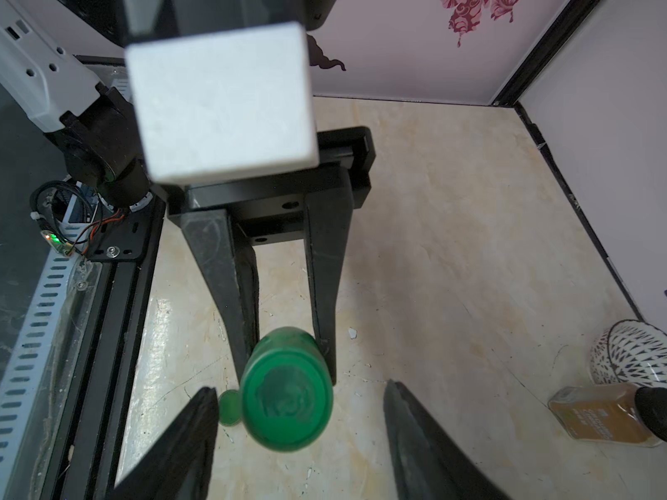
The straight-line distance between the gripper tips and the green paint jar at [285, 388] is 0.7 centimeters.
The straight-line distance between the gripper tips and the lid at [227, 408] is 25.6 centimeters.
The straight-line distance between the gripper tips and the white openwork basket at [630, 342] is 43.8 centimeters.
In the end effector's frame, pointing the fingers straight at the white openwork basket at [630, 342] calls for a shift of 37.2 centimeters right and 15.0 centimeters down.
